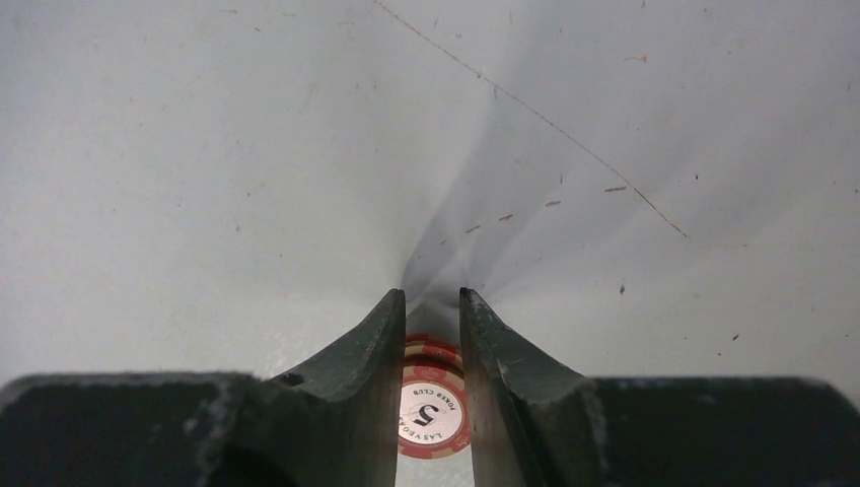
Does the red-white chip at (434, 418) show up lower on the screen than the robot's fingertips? Yes.
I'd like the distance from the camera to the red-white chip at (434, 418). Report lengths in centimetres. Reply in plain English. The red-white chip at (434, 418) sits about 15.2 centimeters away.
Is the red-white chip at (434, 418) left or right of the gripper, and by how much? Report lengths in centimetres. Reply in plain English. Maybe 0.1 centimeters right.
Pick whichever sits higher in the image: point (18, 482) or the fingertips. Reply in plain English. The fingertips are higher in the image.
